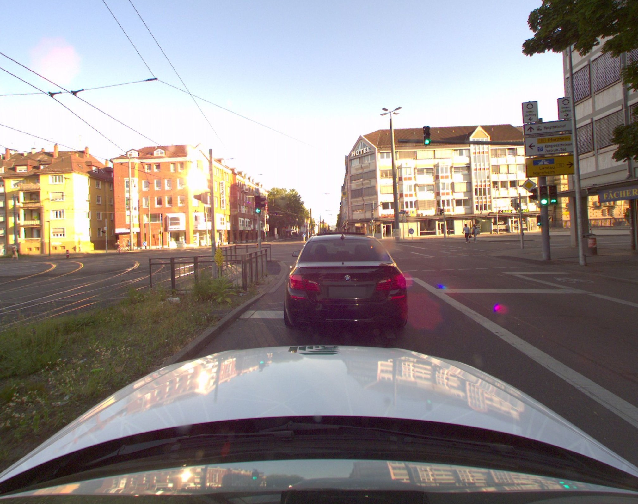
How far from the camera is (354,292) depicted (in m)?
3.99

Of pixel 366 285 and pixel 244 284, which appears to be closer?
pixel 366 285

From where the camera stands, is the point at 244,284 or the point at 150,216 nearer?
the point at 244,284

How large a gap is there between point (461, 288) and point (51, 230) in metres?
70.8

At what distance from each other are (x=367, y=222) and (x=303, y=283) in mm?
55734

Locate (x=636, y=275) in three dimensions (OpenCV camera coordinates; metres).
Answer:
(8.83, 0.63, 8.90)

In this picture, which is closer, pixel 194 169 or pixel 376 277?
pixel 376 277

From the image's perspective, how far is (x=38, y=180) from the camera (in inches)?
2123

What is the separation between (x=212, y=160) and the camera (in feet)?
35.8

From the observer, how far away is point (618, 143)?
452 inches

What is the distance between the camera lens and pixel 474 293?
728cm

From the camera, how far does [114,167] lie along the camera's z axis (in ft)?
179

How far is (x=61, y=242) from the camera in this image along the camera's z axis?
179ft

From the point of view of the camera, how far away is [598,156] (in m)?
16.2

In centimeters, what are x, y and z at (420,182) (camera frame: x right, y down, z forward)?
(1837, -1253, 5598)

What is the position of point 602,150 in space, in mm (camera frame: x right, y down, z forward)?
(14532, -5182, 15904)

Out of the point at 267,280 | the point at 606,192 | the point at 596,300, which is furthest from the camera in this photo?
the point at 606,192

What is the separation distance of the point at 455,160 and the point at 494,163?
7179 mm

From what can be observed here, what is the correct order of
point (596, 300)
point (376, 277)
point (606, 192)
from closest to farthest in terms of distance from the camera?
point (376, 277) → point (596, 300) → point (606, 192)

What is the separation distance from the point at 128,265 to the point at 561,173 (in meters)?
22.9

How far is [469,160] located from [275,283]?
57481mm

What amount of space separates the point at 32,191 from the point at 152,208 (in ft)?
71.5

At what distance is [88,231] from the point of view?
58677mm
